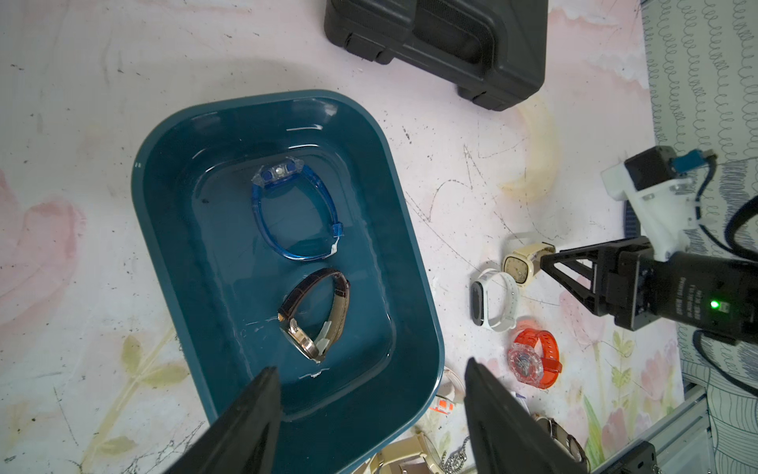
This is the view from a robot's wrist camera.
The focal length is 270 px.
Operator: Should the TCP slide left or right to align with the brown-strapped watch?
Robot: left
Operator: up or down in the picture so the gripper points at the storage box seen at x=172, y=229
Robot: up
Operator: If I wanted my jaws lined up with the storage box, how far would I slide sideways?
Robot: 0.128 meters to the left
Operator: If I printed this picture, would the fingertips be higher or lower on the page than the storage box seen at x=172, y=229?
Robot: lower
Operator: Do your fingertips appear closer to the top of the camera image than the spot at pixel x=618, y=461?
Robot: yes
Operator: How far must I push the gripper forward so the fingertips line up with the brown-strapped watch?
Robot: 0.088 meters
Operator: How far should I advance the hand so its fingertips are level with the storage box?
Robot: 0.089 meters
